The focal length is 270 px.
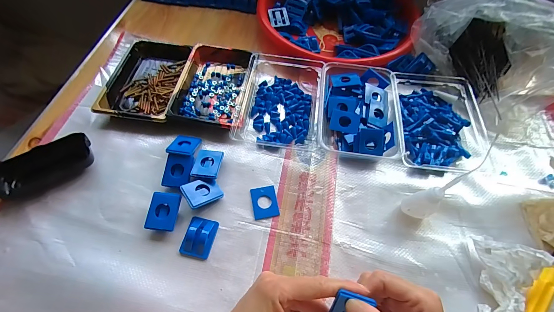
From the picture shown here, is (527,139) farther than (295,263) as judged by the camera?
Yes

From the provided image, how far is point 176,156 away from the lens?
1.178 feet

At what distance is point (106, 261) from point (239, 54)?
1.215ft

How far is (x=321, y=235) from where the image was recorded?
328 millimetres

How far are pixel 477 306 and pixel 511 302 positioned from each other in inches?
1.20

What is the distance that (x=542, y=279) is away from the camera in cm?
30.4

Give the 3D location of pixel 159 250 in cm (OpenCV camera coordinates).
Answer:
(-13.7, 11.0, 31.6)

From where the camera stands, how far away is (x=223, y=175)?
368 millimetres

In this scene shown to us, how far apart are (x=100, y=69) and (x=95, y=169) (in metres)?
0.199

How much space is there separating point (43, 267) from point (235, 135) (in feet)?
0.848

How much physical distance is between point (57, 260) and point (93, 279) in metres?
0.046

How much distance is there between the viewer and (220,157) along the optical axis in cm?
36.5

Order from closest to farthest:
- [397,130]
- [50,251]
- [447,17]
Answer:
[50,251] < [397,130] < [447,17]

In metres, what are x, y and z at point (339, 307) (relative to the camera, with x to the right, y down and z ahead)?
(0.054, 0.131, 0.236)

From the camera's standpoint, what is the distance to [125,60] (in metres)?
0.457

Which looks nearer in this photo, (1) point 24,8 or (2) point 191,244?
(2) point 191,244

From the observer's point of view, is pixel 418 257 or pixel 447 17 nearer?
pixel 418 257

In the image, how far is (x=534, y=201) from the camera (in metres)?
0.352

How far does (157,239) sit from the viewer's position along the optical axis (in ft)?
1.060

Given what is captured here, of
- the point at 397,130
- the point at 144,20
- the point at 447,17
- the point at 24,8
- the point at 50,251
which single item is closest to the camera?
the point at 50,251

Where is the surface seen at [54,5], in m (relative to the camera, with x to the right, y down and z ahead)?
(-0.829, -0.559, 1.017)

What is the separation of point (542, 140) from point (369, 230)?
323mm

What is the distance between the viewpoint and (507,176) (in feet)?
1.230
